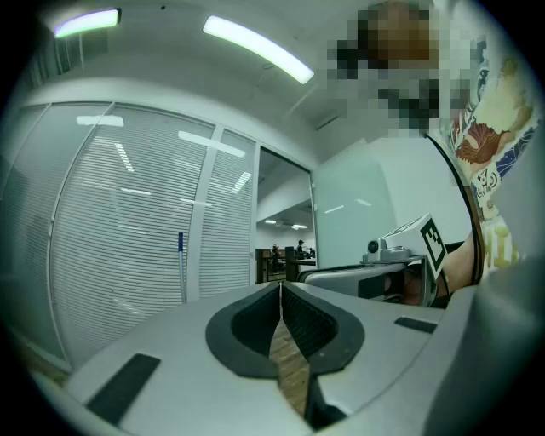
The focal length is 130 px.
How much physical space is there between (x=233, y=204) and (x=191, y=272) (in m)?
0.659

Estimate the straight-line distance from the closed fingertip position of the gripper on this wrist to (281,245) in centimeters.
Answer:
539.3

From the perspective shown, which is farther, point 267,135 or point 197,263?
point 267,135

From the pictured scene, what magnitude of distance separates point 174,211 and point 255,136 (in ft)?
4.111

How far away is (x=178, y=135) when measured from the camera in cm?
91.8

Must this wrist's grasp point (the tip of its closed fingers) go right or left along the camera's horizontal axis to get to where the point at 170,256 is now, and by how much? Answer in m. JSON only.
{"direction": "left", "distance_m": 0.759}

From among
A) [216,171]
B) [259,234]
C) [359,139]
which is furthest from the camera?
[259,234]

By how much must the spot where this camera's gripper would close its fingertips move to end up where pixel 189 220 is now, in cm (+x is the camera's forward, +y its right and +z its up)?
(76.7, -67.6, 3.0)

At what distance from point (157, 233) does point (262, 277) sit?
3.797 m

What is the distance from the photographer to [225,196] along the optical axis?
3.584 feet

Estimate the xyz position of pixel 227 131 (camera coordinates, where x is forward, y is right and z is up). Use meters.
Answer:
(1.231, -0.545, 0.959)

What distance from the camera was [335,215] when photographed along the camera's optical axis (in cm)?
154.4

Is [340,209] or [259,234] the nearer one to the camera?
[340,209]

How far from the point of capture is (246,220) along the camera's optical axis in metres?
1.163

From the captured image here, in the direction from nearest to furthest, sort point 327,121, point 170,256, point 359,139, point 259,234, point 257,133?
point 170,256
point 257,133
point 359,139
point 327,121
point 259,234

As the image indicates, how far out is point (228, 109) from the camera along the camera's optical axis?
129.1 centimetres

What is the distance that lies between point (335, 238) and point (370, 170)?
2.923ft

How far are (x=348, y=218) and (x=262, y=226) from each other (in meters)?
4.099

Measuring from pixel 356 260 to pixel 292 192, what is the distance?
216.3cm

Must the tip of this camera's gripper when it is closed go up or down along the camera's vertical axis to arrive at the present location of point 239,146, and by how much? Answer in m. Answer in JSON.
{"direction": "up", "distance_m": 0.846}

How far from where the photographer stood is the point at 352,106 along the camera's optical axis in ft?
6.041

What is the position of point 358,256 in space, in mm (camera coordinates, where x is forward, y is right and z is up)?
(1223, 893, -431)

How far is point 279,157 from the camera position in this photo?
1.685 metres

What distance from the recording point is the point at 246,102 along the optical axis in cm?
149.4

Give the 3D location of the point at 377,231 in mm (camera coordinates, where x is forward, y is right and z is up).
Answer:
(1100, 1021, -143)

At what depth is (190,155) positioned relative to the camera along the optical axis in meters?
0.966
